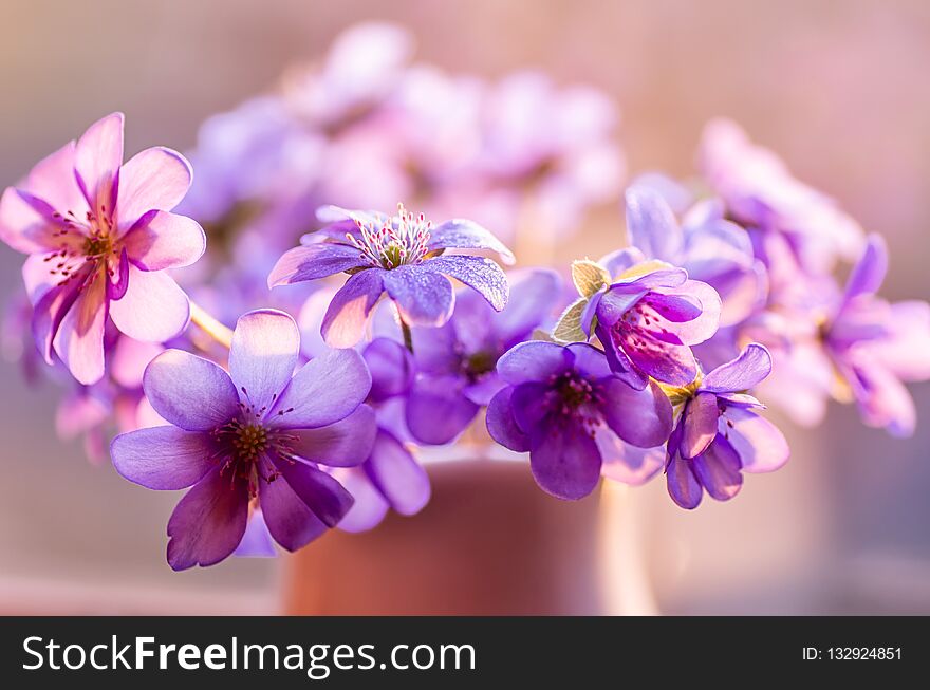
(1) Can you estimate how wide the purple flower at pixel (x=249, y=439) actually is? In mm, please.
Solution: Approximately 28 mm
(2) closer one? the terracotta flower pot at pixel (x=468, y=552) / the flower petal at pixel (x=85, y=333)
Solution: The flower petal
(3) What's the depth to the purple flower at pixel (x=249, y=439)? In mm, please.
Solution: Approximately 156 mm
